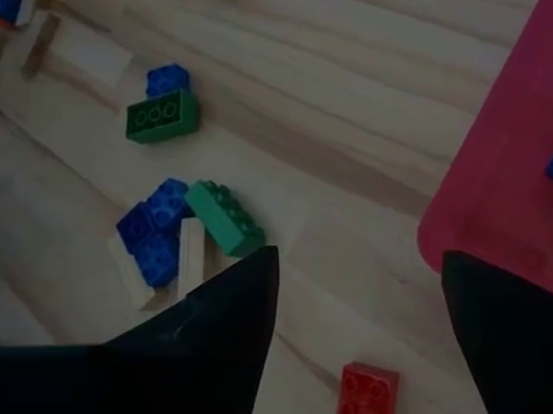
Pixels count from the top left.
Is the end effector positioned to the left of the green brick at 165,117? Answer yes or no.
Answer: no
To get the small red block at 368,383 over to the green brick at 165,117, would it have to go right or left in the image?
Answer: left
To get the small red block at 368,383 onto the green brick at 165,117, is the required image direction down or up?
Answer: up
